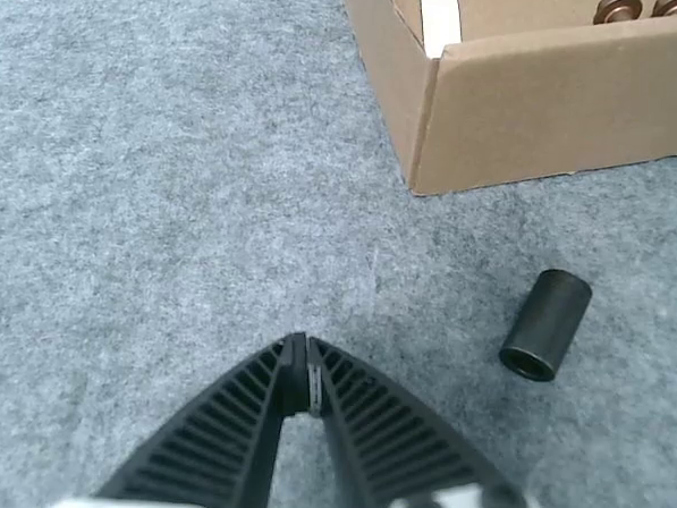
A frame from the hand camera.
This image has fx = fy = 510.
From the viewpoint of this photo, the spot at column 35, row 138 is twenty-two centimetres away.
Between the spot at column 635, row 488 and the spot at column 250, row 57, the nearer to the camera turns out to be the spot at column 635, row 488.
The image puts the spot at column 382, row 65 at a depth of twenty centimetres.
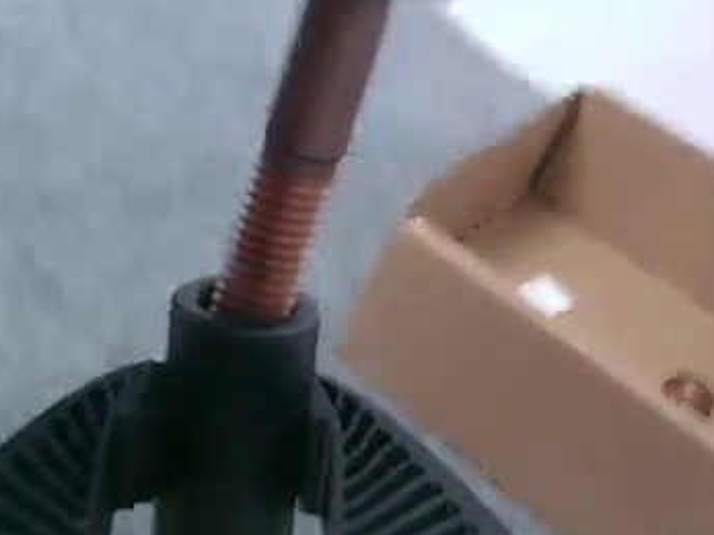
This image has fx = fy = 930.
From the viewpoint of this photo, the spot at column 268, row 443 is twelve centimetres away.
Between the spot at column 68, row 85 and the spot at column 554, row 196, the nearer to the camera turns out to be the spot at column 68, row 85.
The image puts the spot at column 618, row 289 at a depth of forty-three centimetres.
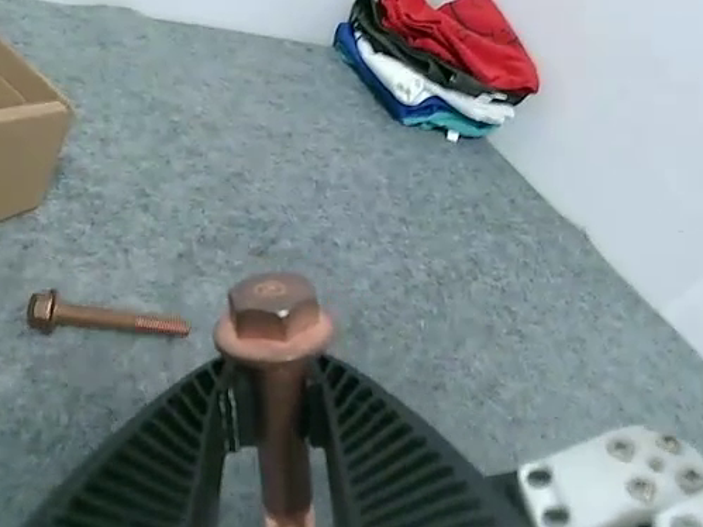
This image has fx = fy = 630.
From the viewpoint of this photo, the spot at column 192, row 326 is thirty-three centimetres away.
Between the spot at column 471, row 481 and the spot at column 406, row 52, the nearer to the camera turns out to be the spot at column 471, row 481.
The image puts the spot at column 452, row 520 at a depth of eight centimetres.
